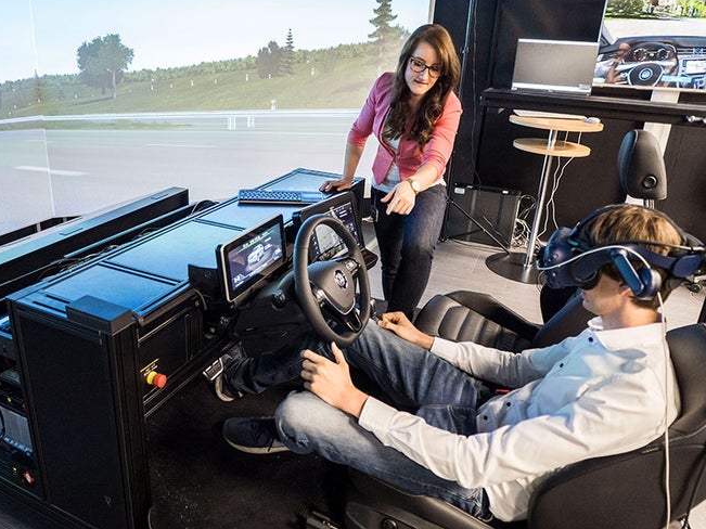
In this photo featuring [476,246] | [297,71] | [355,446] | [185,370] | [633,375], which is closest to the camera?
[633,375]

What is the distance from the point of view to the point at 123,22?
5133 millimetres

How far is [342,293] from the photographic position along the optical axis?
57.7 inches

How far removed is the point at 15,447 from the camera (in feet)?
5.67

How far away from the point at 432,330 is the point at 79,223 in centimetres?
160

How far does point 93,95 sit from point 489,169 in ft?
13.9

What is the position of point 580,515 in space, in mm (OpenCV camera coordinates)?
(503, 557, 1215)

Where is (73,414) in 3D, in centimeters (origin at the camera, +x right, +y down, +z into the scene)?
(-77, 41, 143)

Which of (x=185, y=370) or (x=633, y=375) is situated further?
(x=185, y=370)

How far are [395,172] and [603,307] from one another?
151 cm

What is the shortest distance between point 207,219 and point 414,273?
1044mm

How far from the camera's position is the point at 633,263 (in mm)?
1176

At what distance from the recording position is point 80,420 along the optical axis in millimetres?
1422

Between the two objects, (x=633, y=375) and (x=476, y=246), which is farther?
(x=476, y=246)

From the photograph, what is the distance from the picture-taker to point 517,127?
4552mm

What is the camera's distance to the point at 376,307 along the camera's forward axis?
315 cm

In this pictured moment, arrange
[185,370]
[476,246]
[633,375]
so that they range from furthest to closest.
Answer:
[476,246]
[185,370]
[633,375]

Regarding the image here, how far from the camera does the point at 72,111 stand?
17.6 feet

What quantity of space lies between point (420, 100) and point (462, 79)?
7.64 feet

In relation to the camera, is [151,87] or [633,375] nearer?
[633,375]

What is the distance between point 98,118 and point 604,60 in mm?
5440

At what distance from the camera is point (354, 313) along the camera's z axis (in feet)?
5.00

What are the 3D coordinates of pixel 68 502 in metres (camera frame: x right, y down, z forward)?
(-0.87, 0.73, 1.60)
